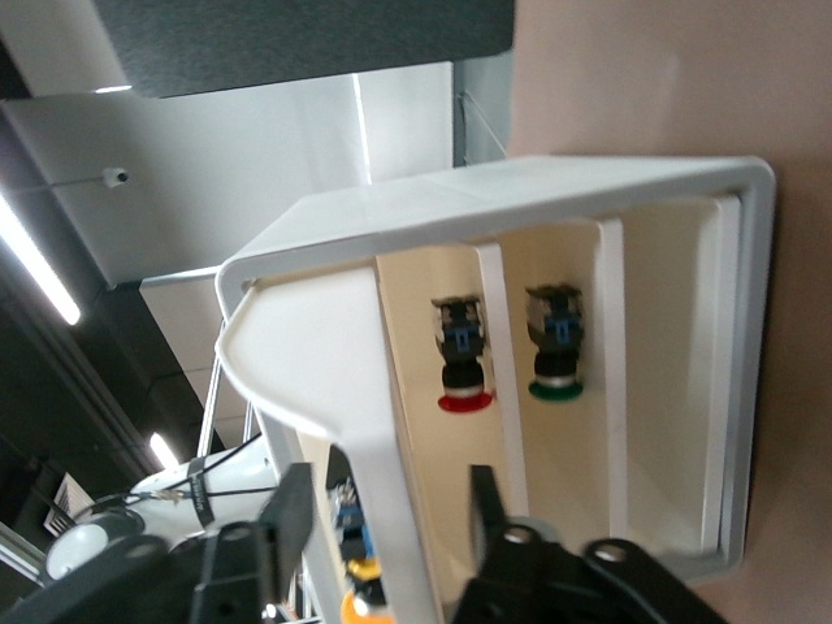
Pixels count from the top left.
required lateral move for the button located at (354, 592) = left
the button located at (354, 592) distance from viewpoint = 22.4 cm
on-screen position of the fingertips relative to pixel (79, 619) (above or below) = above
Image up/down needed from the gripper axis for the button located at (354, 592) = down
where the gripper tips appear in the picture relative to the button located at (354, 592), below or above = above
